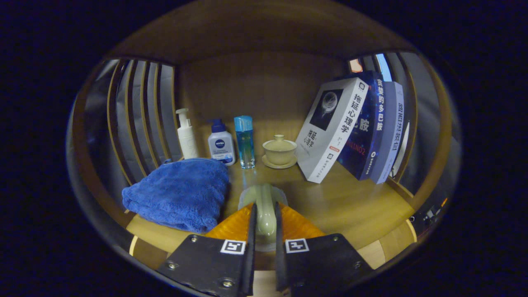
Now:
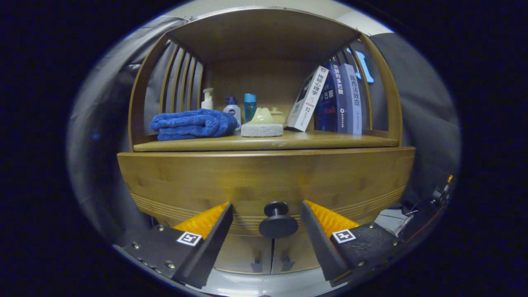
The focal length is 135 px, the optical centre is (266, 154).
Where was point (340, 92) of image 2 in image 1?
[379, 127]
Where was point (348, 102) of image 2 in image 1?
[384, 143]
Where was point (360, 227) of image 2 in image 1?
on the gripper
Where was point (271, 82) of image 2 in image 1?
[273, 86]
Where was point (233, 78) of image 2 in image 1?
[217, 81]
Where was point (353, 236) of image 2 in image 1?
on the gripper
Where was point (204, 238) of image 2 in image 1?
on the gripper
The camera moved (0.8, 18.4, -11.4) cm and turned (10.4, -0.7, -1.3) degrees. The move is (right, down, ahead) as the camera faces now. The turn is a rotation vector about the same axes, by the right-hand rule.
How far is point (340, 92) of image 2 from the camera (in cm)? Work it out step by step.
In image 1: (379, 127)
Lens distortion: too large to triangulate
Depth ≈ 30.6 cm
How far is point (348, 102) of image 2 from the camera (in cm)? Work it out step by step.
In image 1: (384, 143)
Lens distortion: too large to triangulate
Depth ≈ 30.3 cm
